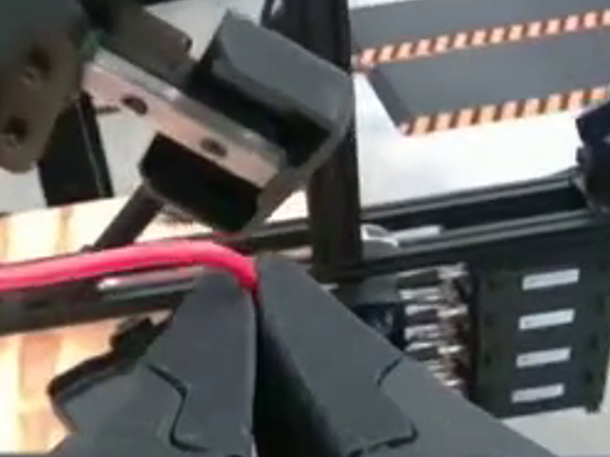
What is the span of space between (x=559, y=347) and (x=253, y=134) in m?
0.617

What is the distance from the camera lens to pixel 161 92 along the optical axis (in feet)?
0.562

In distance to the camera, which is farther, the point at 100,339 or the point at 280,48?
the point at 100,339

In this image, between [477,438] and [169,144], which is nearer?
[477,438]

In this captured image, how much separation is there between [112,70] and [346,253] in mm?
499

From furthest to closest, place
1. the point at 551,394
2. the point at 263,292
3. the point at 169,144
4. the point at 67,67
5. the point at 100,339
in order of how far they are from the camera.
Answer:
the point at 551,394
the point at 100,339
the point at 169,144
the point at 67,67
the point at 263,292

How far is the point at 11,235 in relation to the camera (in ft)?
2.501

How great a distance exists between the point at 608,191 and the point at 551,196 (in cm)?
4.7

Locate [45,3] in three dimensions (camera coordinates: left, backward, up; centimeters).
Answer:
(4.9, -14.2, 4.2)

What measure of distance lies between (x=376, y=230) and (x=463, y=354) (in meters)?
0.158

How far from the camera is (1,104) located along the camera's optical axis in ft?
0.496

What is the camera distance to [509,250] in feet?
2.236

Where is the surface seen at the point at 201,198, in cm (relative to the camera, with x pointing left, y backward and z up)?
(2.7, -20.0, 0.7)

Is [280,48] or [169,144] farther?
[169,144]

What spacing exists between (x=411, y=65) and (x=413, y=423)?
2637mm

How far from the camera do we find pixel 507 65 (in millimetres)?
2560

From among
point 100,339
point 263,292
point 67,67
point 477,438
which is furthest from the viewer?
point 100,339

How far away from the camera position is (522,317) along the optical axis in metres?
0.716

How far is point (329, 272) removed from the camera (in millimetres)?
668

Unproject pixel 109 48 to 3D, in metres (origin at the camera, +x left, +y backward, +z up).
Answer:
(0.042, -0.167, 0.039)

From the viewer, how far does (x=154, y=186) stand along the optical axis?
199mm

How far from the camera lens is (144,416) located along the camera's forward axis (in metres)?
0.063

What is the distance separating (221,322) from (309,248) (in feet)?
2.018
